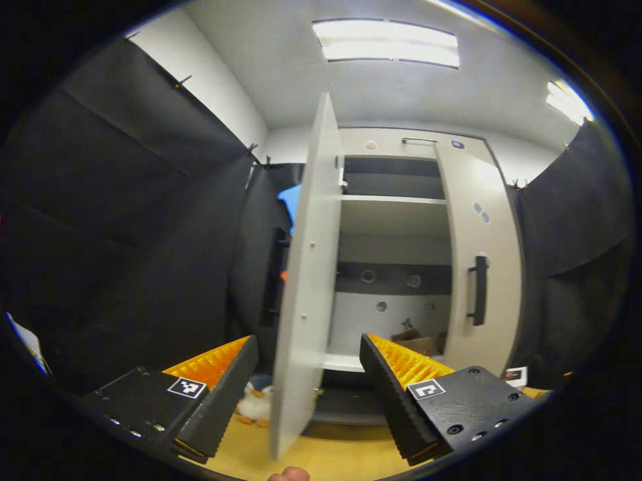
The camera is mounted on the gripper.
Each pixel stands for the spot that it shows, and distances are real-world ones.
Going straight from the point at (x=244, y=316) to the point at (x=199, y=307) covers 23.6cm.
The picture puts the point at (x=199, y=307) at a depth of 71.1cm.
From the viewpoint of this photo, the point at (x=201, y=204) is 75.8cm away.
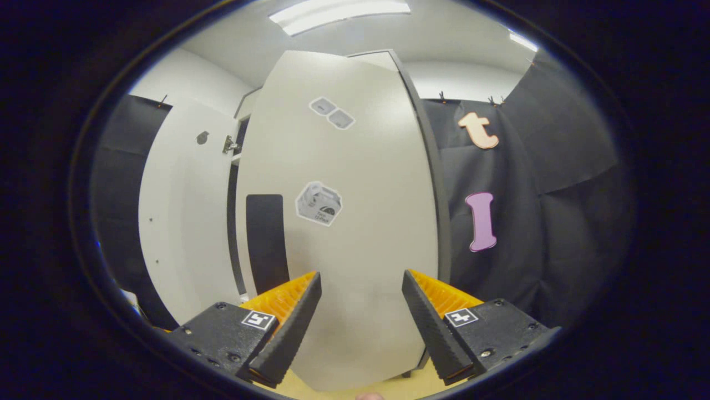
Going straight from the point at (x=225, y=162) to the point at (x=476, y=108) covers 126.6cm.
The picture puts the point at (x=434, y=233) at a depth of 23.0cm.
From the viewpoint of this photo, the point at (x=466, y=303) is 8.0cm away.
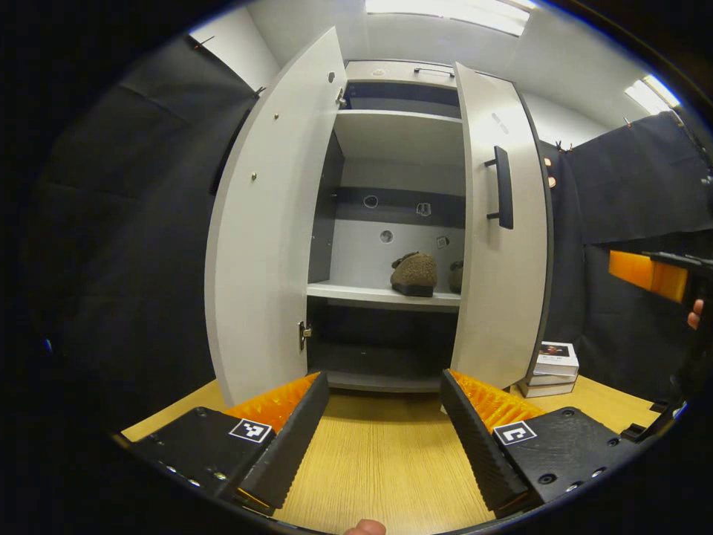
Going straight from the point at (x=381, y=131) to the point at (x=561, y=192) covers 113.5cm.
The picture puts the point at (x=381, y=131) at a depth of 52.1cm.
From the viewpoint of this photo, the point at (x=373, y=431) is 37.7cm away.
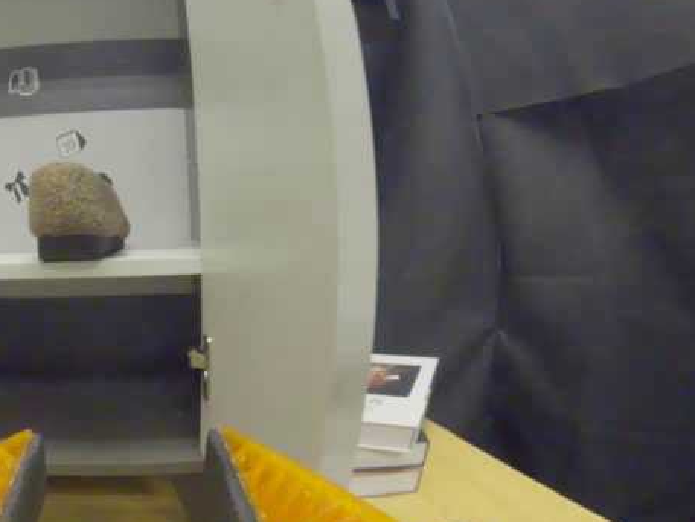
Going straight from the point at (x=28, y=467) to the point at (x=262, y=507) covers 6.7cm.
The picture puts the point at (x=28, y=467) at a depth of 10.3cm.
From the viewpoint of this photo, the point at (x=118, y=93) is 57.8cm away.
